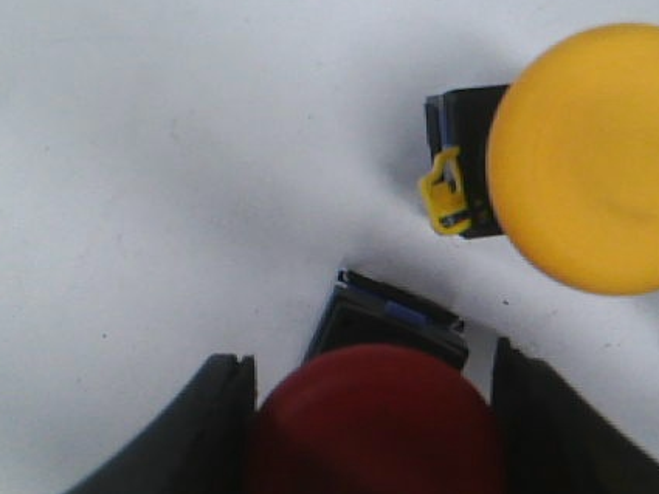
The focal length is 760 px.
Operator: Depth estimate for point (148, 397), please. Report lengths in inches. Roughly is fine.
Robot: Close to 7 inches.
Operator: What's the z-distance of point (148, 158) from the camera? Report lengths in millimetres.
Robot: Looks like 176 millimetres.
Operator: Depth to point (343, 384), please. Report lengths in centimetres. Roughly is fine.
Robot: 11 centimetres from the camera.
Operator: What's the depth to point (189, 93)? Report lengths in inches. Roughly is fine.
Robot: Approximately 7 inches.
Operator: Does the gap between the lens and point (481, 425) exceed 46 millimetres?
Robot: Yes.
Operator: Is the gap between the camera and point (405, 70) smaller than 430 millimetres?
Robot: Yes.
